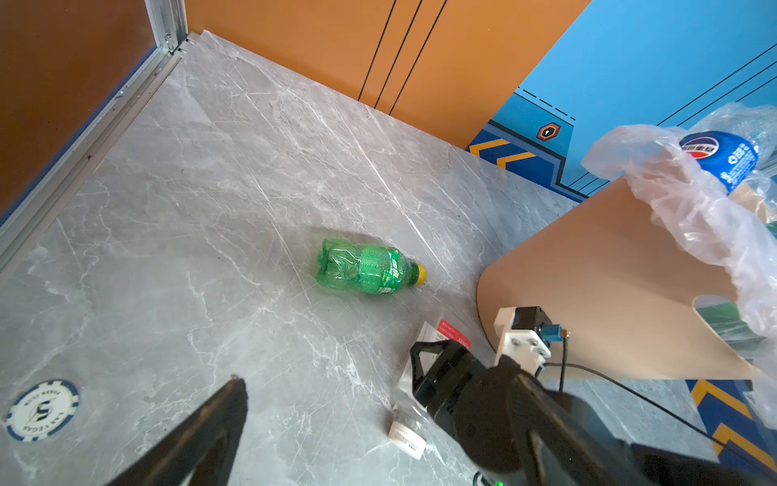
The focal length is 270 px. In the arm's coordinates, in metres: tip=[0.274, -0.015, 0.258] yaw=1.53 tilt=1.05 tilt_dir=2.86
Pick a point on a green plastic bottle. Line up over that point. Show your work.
Green plastic bottle: pixel (370, 269)
Spot straight below the gripper: (285, 408)
Error right in the picture ≈ 0.072 m
Error up in the picture ≈ 0.139 m
Picture right, in the arm's axes = (cos(yaw), sin(yaw)) = (cos(1.53), sin(1.53)) = (0.041, 0.999)
Picture up, in the arm's axes = (-sin(yaw), cos(yaw)) = (-0.999, 0.041)
Move = error right × picture right + error up × picture up = 0.072 × (0.041, 0.999) + 0.139 × (-0.999, 0.041) = (-0.136, 0.078) m
Goal = tip + move = (0.274, -0.015) + (-0.136, 0.078) = (0.138, 0.063) m
Length of the move = √((-0.136)² + 0.078²) = 0.157 m
Lined up before moving (within 0.02 m)? 0.157 ≥ 0.02, so no
